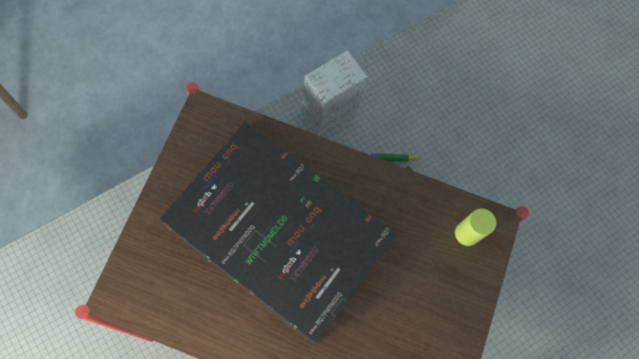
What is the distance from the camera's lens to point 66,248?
119.0cm

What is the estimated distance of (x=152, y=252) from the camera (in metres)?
0.761

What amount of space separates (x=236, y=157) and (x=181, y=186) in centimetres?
7.9

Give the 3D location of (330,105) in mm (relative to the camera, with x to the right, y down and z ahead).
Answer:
(19, -136, 1170)

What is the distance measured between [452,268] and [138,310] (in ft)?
1.231

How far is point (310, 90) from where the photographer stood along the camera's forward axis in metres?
1.170

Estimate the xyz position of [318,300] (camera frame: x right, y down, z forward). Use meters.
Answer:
(-0.001, 0.138, 0.733)

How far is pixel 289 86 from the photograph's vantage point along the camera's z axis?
213.4 centimetres

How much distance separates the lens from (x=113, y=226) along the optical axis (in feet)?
3.966

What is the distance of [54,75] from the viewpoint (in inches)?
82.22

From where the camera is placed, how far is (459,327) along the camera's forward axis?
759 millimetres

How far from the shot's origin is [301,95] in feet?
4.323

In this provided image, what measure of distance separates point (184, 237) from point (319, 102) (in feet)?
1.629

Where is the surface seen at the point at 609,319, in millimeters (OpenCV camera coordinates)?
(548, 264, 1221)

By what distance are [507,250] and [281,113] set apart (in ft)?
2.091

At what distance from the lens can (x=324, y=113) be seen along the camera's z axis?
118.8cm

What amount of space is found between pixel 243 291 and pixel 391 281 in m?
0.177

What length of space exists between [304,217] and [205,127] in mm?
177
